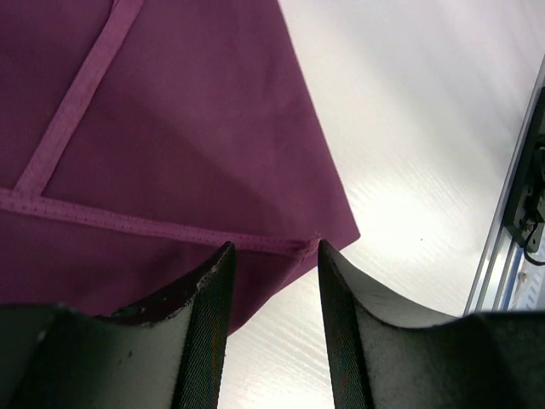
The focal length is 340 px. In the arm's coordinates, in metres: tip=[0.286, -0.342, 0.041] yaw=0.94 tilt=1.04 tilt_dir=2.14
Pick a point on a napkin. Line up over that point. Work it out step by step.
Napkin: at (170, 128)
Going straight down, the gripper lands at: (243, 244)
Error right in the picture ≈ -0.039 m
Error up in the picture ≈ 0.057 m
Picture right, in the arm's axes = (cos(yaw), sin(yaw)) = (cos(0.94), sin(0.94)) = (0.590, 0.808)
Picture up, in the arm's axes = (-sin(yaw), cos(yaw)) = (-0.808, 0.590)
Move = error right * picture right + error up * picture up = -0.039 * (0.590, 0.808) + 0.057 * (-0.808, 0.590) = (-0.069, 0.002) m
New position = tip + move = (0.286, -0.342) + (-0.069, 0.002) = (0.217, -0.340) m
Distance to move = sqrt((-0.069)^2 + 0.002^2) = 0.069 m
Lined up to begin with (within 0.02 m)? 0.069 >= 0.02, so no
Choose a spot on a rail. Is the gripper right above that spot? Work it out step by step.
Rail: at (488, 264)
Going straight down, the gripper lands at: (243, 244)
Error right in the picture ≈ 0.272 m
Error up in the picture ≈ -0.030 m
Picture right, in the arm's axes = (cos(yaw), sin(yaw)) = (cos(0.94), sin(0.94)) = (0.590, 0.808)
Picture up, in the arm's axes = (-sin(yaw), cos(yaw)) = (-0.808, 0.590)
Move = error right * picture right + error up * picture up = 0.272 * (0.590, 0.808) + (-0.030) * (-0.808, 0.590) = (0.185, 0.202) m
New position = tip + move = (0.286, -0.342) + (0.185, 0.202) = (0.471, -0.140) m
Distance to move = sqrt(0.185^2 + 0.202^2) = 0.274 m
Lined up (within 0.02 m)? 0.274 >= 0.02, so no
